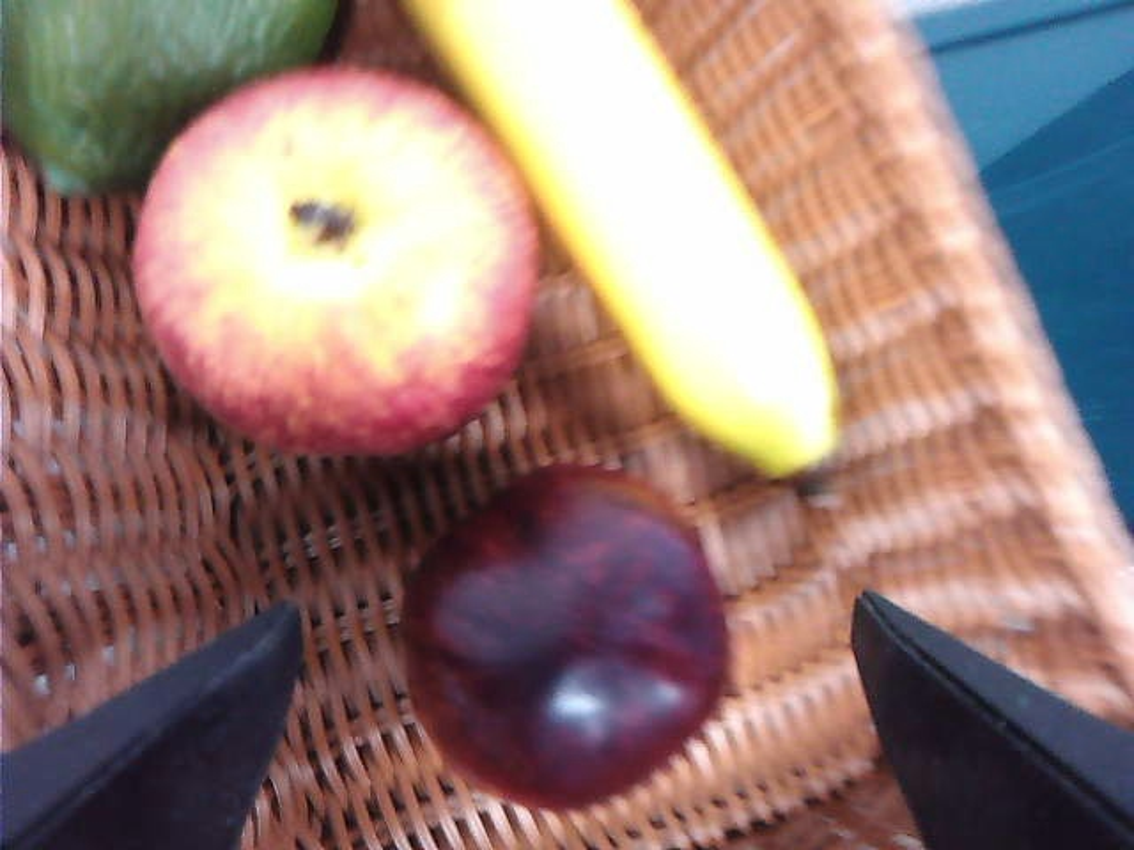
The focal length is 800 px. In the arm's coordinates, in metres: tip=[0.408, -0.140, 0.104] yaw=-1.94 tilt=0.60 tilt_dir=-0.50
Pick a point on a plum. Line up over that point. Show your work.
Plum: pixel (569, 631)
Going straight down, the gripper lands at: (584, 619)
Error right in the image ≈ -0.002 m
Error up in the image ≈ -0.002 m
Image right, in the arm's axes = (cos(yaw), sin(yaw)) = (cos(-1.94), sin(-1.94)) = (-0.361, -0.933)
Image up, in the arm's axes = (-sin(yaw), cos(yaw)) = (0.933, -0.361)
Move = error right × image right + error up × image up = -0.002 × (-0.361, -0.933) + (-0.002) × (0.933, -0.361) = (-0.001, 0.003) m
Target = tip + move = (0.408, -0.140) + (-0.001, 0.003) = (0.407, -0.137) m
Distance to move = √((-0.001)² + 0.003²) = 0.003 m
Already lined up (within 0.02 m)? 0.003 < 0.02, so yes
